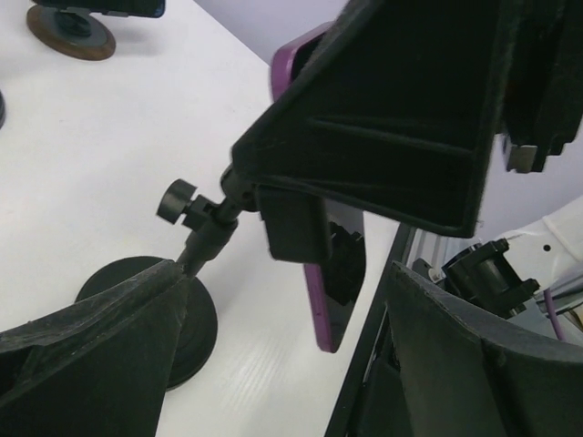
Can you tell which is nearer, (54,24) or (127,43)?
(54,24)

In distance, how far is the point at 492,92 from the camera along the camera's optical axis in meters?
0.084

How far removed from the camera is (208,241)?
8.95 inches

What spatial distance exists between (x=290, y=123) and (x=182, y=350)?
24.5 cm

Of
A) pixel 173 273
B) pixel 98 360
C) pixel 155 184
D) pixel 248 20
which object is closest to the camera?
pixel 98 360

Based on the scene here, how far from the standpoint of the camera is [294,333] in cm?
39.1

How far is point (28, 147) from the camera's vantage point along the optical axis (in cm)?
35.7

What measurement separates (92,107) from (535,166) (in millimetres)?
435

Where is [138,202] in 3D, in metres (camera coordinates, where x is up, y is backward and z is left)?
(0.015, -0.385, 0.149)

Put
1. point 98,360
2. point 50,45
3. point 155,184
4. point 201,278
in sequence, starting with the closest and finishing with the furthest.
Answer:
point 98,360 < point 201,278 < point 155,184 < point 50,45

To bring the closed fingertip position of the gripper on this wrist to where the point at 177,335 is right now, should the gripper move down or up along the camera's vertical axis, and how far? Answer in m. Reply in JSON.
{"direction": "down", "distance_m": 0.023}

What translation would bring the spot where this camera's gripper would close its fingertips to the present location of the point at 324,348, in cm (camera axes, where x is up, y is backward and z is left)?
(-4.6, -4.5, -1.9)

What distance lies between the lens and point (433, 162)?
101 millimetres

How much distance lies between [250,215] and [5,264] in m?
0.235

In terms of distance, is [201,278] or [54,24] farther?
[54,24]

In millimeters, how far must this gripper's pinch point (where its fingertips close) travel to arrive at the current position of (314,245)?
14

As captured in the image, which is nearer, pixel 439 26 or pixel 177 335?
pixel 439 26

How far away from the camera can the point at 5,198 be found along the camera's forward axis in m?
0.319

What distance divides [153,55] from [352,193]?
0.512m

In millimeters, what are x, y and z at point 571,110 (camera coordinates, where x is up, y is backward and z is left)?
(28, -101, -73)

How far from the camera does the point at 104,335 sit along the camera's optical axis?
8.8 cm

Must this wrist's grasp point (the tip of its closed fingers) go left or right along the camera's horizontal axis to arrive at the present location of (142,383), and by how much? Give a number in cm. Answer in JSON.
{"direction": "left", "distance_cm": 3.8}

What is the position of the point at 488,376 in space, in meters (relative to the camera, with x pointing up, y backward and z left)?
(-0.026, -0.065, -0.033)

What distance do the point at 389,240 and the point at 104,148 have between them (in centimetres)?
39.2

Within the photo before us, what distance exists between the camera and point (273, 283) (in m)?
0.415

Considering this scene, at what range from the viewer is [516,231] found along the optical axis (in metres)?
0.391

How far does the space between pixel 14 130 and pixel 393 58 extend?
0.384m
